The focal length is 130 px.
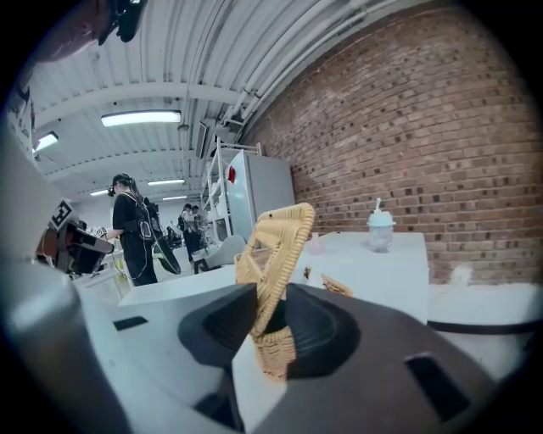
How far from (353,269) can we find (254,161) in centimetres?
105.5

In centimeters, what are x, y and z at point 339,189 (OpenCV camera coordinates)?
(56.1, -24.3, 98.6)

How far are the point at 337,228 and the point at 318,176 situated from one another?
505mm

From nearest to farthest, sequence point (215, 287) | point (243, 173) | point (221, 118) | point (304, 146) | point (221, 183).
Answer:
point (215, 287), point (243, 173), point (304, 146), point (221, 183), point (221, 118)

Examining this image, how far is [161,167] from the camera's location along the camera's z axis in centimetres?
298.0

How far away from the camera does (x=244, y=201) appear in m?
1.065

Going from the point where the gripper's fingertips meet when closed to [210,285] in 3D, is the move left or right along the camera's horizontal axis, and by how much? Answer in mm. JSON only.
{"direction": "left", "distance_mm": 196}

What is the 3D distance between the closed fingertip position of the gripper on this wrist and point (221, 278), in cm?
38.9

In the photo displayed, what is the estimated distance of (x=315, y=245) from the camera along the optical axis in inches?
21.23

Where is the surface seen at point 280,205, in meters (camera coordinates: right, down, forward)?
(0.075, -0.124, 1.216)

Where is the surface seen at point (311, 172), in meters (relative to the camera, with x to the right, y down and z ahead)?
(0.384, -0.452, 1.186)

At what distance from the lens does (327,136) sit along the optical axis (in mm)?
974

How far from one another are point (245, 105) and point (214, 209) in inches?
72.03

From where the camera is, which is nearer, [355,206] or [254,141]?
[355,206]

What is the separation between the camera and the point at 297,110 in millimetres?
1168

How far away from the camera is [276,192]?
3.907ft

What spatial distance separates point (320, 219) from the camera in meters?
1.190

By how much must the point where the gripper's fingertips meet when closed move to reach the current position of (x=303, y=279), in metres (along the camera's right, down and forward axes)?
(0.056, 0.044, 0.085)

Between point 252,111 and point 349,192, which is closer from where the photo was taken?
point 349,192

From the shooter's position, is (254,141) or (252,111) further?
(254,141)

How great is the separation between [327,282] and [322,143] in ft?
4.012

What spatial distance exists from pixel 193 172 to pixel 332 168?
440.0cm

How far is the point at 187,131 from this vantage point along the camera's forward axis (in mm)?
2086

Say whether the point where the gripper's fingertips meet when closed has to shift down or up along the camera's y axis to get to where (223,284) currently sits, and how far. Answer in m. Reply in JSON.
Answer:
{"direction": "down", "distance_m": 0.159}

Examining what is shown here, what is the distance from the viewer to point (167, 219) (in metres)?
3.580

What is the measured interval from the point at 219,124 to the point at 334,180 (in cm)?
212.2

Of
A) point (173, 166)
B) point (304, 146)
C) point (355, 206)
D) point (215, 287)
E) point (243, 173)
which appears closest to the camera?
point (215, 287)
